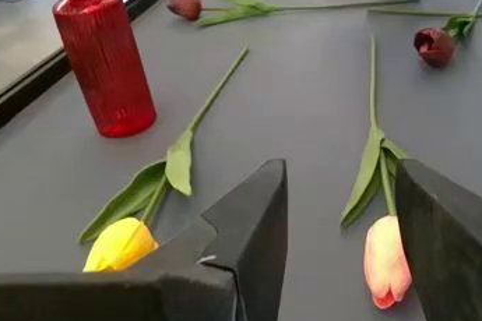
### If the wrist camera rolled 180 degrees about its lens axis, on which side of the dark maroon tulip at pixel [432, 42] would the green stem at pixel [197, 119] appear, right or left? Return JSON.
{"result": "right"}

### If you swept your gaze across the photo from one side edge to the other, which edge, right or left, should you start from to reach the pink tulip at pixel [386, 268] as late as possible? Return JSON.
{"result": "left"}

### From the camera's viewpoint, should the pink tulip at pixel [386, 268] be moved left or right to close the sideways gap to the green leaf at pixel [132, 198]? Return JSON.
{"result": "left"}

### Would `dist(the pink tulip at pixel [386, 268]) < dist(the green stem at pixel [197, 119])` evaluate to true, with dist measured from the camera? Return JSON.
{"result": "yes"}

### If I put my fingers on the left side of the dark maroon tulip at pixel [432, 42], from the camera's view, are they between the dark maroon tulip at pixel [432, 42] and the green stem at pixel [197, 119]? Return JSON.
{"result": "yes"}

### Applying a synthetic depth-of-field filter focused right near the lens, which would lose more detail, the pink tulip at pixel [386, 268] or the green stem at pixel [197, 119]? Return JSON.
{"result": "the green stem"}

